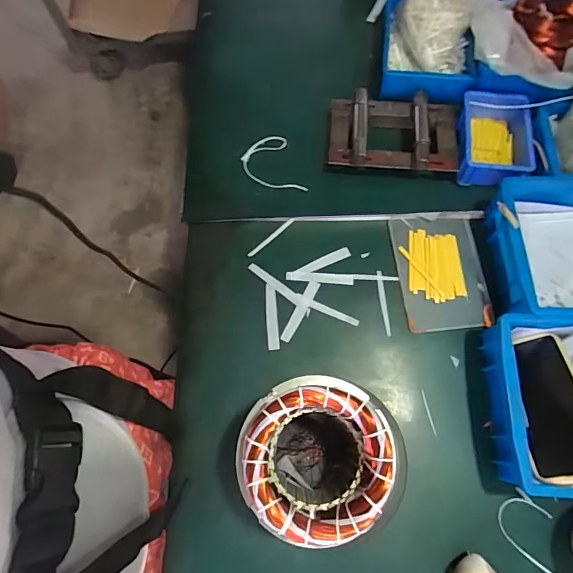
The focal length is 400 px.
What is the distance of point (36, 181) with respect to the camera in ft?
5.216

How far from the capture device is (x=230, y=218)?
0.633 metres

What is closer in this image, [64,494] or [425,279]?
[64,494]

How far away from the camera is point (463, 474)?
0.513 meters

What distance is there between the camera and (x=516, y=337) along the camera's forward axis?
51.4 centimetres

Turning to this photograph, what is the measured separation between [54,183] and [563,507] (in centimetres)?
182.8

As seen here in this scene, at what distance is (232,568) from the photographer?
49.1cm

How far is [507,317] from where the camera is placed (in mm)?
485

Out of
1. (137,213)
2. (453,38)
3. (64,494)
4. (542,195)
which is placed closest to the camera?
(64,494)

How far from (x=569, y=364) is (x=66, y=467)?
52.2 cm

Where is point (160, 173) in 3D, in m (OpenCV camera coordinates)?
(-0.501, -0.450, 1.627)

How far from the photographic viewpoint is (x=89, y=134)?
1871 millimetres

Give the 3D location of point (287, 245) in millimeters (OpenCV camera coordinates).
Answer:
(1, -62, 618)

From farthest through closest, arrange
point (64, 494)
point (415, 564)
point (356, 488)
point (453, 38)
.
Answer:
point (453, 38), point (415, 564), point (356, 488), point (64, 494)

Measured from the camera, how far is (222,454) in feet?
1.720

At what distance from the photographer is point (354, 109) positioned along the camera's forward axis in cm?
64.2

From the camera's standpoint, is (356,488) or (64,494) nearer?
(64,494)

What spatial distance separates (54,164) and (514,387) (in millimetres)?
1825

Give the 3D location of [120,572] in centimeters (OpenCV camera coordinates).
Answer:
(-12.1, 20.8, 29.5)

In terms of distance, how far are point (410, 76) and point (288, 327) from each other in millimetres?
442

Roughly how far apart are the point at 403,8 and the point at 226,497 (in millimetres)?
785

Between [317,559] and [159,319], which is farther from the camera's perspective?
[159,319]

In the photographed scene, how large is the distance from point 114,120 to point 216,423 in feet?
5.710
